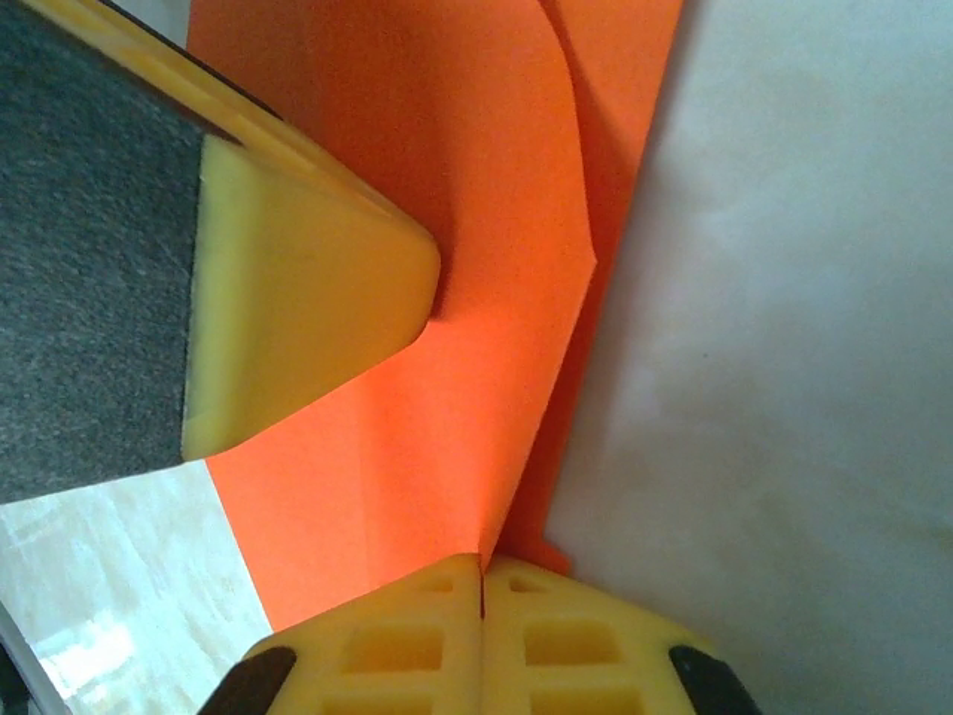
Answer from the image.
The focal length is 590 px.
Q1. lateral/vertical alignment correction for the paper seen at (447,417)
(a) 0.5 cm to the left, 2.5 cm down
(b) 0.5 cm to the left, 2.5 cm up
A1. b

Q2. Robot, how far forward along the approach axis is the paper seen at (447,417) from your fingertips in cm?
A2. 1.0 cm

